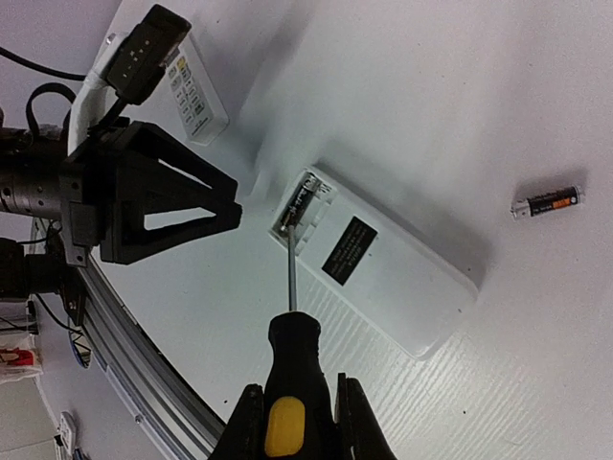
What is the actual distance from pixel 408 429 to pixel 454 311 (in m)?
0.089

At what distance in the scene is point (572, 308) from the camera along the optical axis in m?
0.131

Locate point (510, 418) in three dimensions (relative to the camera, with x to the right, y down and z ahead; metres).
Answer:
(0.123, 0.109, 0.143)

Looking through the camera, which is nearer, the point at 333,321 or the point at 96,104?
the point at 96,104

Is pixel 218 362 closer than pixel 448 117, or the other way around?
pixel 448 117

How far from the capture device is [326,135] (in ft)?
0.699

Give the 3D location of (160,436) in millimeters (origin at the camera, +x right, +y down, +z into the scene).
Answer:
(-152, 224, 289)

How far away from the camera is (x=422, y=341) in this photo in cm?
15.8

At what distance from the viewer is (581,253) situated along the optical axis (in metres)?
0.130

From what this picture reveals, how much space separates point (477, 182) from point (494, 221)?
0.024 metres

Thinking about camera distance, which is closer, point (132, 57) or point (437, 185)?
point (132, 57)

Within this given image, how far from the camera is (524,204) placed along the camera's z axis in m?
0.143

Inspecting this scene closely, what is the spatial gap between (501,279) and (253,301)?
17.1cm

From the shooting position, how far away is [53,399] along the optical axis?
0.547 m

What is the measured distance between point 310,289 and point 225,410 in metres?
0.147

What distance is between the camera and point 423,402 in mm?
173

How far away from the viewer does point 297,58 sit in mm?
227
